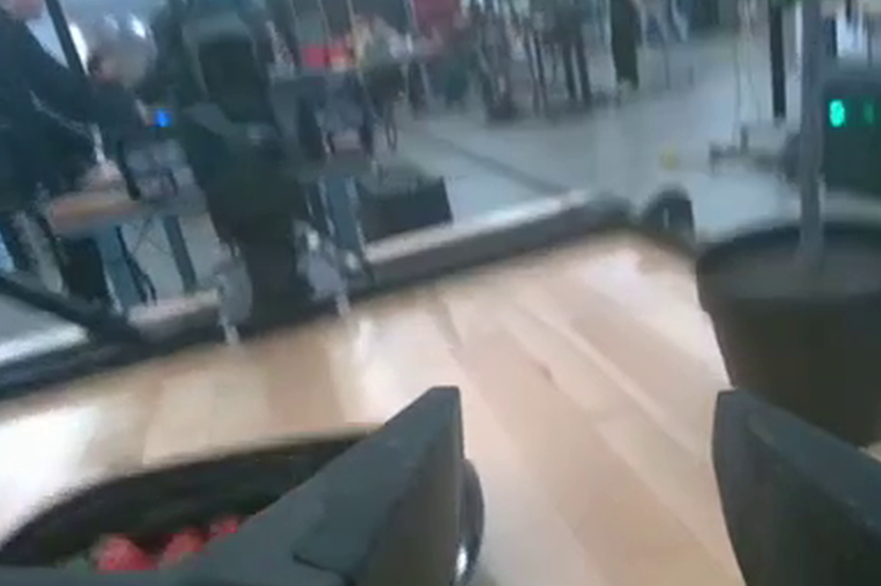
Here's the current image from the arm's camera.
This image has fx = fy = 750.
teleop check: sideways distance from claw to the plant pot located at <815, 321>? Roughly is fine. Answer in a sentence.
Laterally, the plant pot located at <815, 321> lies away from the gripper tips by 12 cm to the right.
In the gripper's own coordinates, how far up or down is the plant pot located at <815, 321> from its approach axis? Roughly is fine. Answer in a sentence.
The up/down move of the end effector in its own frame that lines it up with the plant pot located at <815, 321> is 6 cm down.
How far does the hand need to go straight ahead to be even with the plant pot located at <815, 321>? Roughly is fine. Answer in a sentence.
Counting only the direction the gripper points, the plant pot located at <815, 321> is ahead of the jaw tips by 22 cm.
